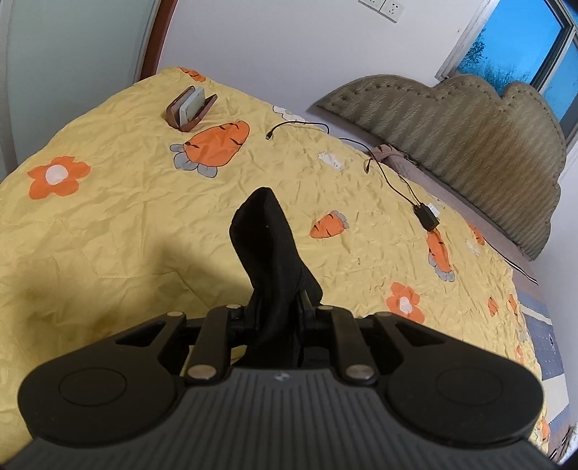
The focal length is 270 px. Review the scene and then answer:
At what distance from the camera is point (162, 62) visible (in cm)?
90.0

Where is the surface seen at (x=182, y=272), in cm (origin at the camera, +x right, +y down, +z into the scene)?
(-11.3, 4.5, 29.2)

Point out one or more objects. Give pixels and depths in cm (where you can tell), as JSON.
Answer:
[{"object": "charger", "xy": [426, 216], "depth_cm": 67.9}, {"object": "window", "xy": [523, 50]}, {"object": "black pants", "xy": [267, 235]}, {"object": "yellow carrot-print quilt", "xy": [126, 224], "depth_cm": 29.2}, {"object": "padded headboard", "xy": [451, 133], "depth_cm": 99.9}, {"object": "brown case", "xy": [202, 115], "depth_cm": 47.6}]

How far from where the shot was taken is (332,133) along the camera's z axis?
3.619 ft

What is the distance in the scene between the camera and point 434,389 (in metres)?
0.05

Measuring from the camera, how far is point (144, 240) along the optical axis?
29.2cm

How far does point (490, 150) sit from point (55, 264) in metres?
1.61

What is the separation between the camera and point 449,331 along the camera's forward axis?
0.44 m

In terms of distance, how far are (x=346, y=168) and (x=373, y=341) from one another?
0.61 metres

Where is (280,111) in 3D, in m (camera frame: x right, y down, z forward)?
(-0.004, -0.342, 0.707)

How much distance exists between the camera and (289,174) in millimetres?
520

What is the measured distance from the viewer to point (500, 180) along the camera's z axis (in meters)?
1.15

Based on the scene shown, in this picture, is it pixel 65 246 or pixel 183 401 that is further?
pixel 65 246

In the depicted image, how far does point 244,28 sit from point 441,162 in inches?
41.83

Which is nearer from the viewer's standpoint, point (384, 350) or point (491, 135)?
point (384, 350)

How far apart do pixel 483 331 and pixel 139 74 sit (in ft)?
4.97

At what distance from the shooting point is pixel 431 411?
4.3 cm

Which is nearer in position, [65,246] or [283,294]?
[283,294]
